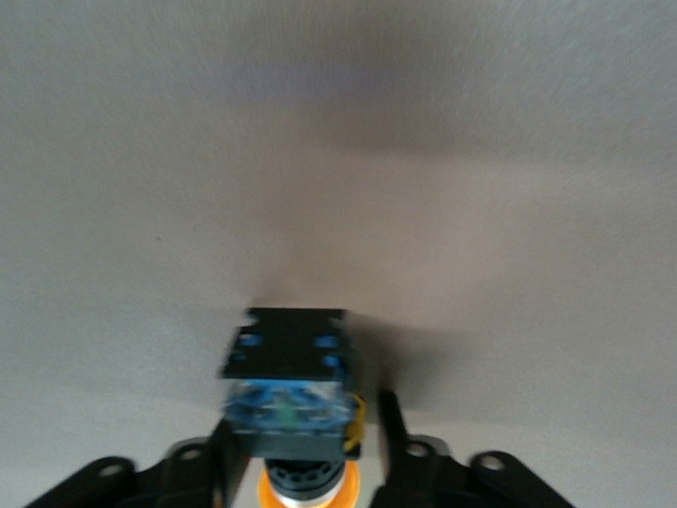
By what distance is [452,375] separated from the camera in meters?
0.142

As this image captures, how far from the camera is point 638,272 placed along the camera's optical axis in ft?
0.370

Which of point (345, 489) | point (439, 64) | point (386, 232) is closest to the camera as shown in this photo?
point (439, 64)

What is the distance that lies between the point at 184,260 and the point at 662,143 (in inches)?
4.98

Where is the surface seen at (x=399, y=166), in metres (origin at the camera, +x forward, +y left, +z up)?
(0.102, -0.015, 0.021)

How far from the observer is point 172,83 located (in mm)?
95

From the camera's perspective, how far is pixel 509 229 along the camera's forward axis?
10.8 centimetres

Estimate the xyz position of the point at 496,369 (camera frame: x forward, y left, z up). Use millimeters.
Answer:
(138, -53, -39)

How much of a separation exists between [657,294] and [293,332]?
0.345 ft

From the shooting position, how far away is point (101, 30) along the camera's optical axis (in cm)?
8.9

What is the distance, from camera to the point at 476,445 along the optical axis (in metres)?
0.164

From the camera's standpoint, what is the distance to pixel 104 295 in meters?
0.134

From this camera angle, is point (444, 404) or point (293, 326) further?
point (444, 404)

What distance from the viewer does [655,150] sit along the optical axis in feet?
0.309

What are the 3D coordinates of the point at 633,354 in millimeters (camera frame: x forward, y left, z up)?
(130, -95, -32)

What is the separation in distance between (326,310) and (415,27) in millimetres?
80

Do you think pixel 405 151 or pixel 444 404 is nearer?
pixel 405 151

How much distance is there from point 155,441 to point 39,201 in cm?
11.8

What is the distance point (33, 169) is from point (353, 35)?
9.1 centimetres

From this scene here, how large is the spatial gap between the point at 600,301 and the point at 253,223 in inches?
4.05

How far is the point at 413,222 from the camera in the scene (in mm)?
110

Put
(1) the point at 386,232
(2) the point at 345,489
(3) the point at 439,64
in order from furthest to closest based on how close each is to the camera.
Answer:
1. (2) the point at 345,489
2. (1) the point at 386,232
3. (3) the point at 439,64
